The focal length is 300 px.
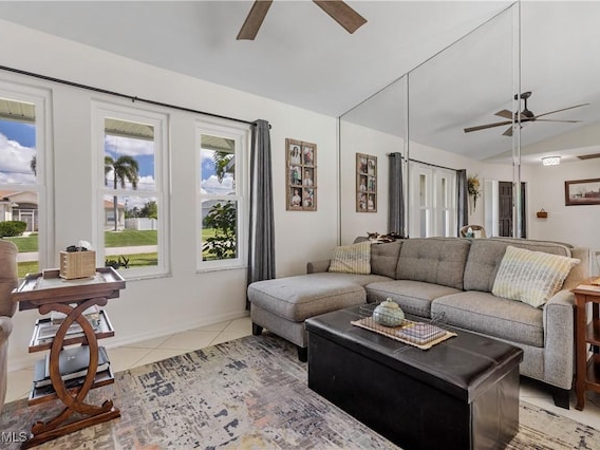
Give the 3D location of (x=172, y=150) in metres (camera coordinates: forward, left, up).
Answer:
(3.05, 1.30, 0.76)

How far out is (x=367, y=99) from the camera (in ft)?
13.4

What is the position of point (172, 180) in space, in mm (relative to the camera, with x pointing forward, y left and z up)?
(3048, 1296, 456)

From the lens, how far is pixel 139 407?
1.81 meters

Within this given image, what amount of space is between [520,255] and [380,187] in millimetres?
1847

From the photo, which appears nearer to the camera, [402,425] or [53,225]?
[402,425]

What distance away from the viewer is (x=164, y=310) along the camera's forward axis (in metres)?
2.99

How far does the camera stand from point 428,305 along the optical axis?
2475 mm

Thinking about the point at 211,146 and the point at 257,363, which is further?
the point at 211,146

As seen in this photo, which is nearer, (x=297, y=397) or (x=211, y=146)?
(x=297, y=397)

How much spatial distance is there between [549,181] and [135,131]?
3.77m

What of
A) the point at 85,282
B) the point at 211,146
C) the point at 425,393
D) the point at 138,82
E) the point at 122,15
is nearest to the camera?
the point at 425,393

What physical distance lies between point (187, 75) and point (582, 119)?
3.51 metres

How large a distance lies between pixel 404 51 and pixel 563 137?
164cm

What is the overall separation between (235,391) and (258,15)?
7.96ft

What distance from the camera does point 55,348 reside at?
1553 mm

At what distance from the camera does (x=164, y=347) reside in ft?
8.87

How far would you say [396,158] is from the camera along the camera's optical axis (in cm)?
376

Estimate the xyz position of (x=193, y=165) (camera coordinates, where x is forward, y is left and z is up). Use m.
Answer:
(3.19, 1.13, 0.63)

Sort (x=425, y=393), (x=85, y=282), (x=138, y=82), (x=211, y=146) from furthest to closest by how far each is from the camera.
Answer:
1. (x=211, y=146)
2. (x=138, y=82)
3. (x=85, y=282)
4. (x=425, y=393)

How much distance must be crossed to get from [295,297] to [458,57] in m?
2.93

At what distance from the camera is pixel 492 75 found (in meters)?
2.97

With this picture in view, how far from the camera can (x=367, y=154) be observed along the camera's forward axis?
414 centimetres
